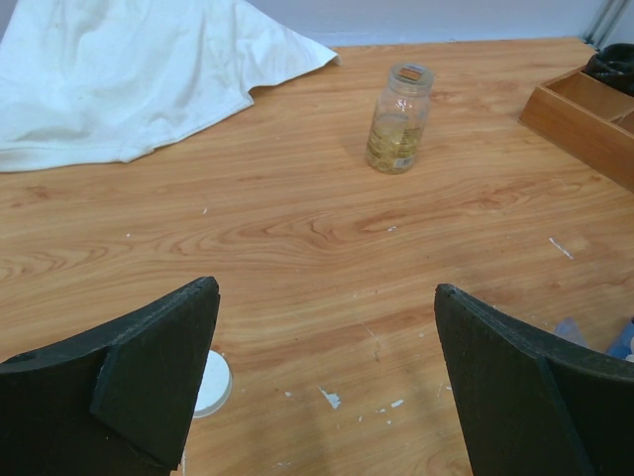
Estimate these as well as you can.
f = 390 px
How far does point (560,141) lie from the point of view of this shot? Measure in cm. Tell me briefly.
About 45 cm.

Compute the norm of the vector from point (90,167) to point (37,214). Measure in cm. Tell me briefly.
Roughly 7 cm.

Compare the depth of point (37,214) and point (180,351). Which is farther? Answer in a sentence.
My answer is point (37,214).

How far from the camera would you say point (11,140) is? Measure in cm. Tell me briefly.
Close to 34 cm.

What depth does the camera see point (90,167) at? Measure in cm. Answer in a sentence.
Point (90,167) sits about 36 cm away.

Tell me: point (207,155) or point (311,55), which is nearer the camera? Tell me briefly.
point (207,155)

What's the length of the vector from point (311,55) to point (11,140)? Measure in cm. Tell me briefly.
About 35 cm.

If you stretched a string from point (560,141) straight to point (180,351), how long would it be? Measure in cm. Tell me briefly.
About 49 cm apart.

